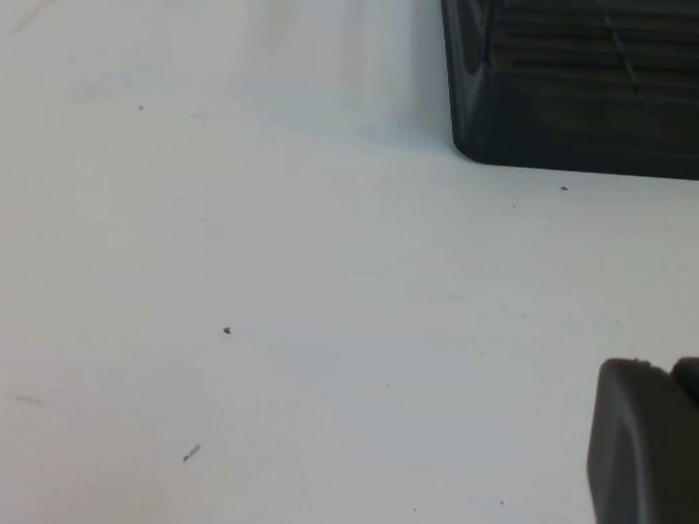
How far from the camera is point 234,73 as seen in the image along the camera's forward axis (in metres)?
0.438

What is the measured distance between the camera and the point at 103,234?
34.8 centimetres

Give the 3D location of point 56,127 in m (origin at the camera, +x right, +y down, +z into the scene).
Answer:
(-0.145, -0.066, 0.402)

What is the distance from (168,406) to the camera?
0.937 feet

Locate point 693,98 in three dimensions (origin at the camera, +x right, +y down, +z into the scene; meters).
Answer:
(0.161, -0.076, 0.374)

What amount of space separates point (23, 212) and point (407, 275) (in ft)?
0.565

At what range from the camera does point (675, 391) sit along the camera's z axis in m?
0.103

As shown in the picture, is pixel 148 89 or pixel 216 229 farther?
pixel 148 89

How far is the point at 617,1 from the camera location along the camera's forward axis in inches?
18.49

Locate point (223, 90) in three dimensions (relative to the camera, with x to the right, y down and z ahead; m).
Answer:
(-0.066, -0.091, 0.426)

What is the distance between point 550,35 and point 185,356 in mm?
267

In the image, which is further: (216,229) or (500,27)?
(500,27)

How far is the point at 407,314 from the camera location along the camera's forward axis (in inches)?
12.38

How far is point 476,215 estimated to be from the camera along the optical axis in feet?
1.170

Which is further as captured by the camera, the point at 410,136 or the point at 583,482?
the point at 410,136

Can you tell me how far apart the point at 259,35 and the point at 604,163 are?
0.213m

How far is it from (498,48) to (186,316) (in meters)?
0.202

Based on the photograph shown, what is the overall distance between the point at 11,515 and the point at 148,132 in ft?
0.659

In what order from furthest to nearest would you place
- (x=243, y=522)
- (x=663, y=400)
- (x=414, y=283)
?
(x=414, y=283)
(x=243, y=522)
(x=663, y=400)

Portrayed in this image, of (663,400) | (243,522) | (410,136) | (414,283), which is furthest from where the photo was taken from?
(410,136)

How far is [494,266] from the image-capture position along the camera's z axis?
33.3cm

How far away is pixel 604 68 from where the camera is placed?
40.5cm

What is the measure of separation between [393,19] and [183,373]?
0.923 ft
